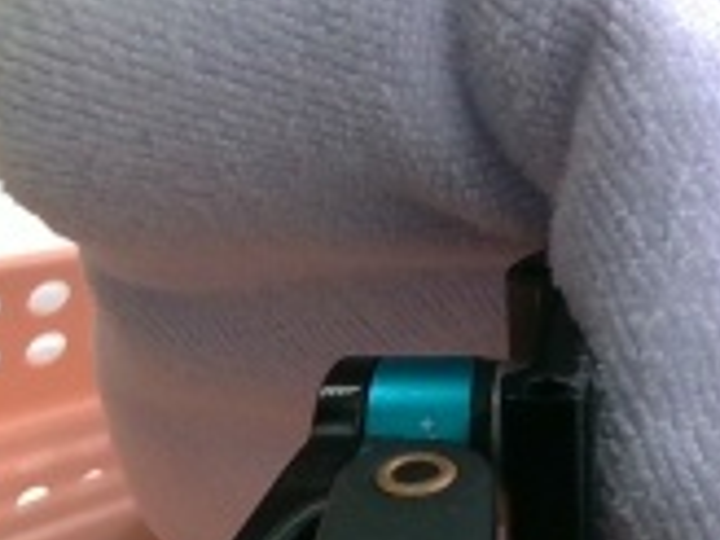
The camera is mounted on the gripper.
Check if the spot at pixel (151, 537) is closer to camera than the towel at (379, 85). Yes or no?
Answer: No
Under 0.1 metres from the camera, the spot at pixel (638, 458)? Yes or no?
Answer: Yes
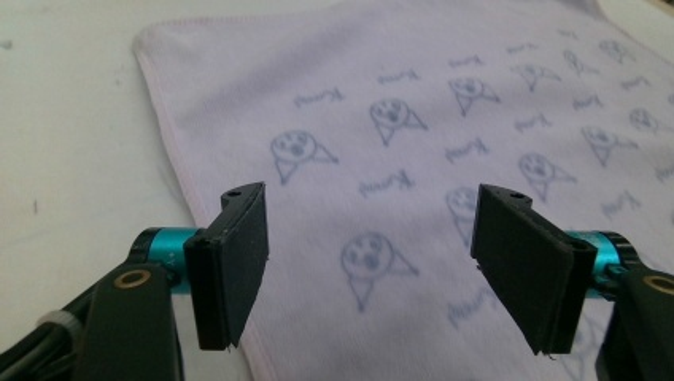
Check if the spot at pixel (333, 126) is closer to camera than the towel at (445, 96). Yes or no?
Answer: Yes
Under 0.1 metres from the camera, the spot at pixel (641, 84)? Yes or no?
Answer: No
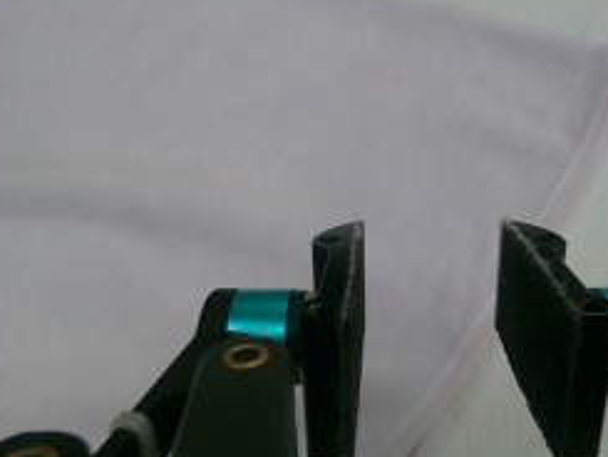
Under 0.13 metres from the camera, the hem at (581, 157)? Yes or no?
Answer: No
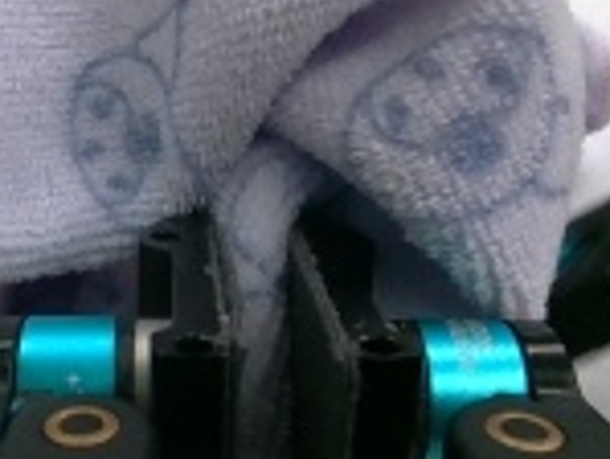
Under 0.042 metres from the camera, the spot at pixel (542, 129)? Yes or no?
Answer: No
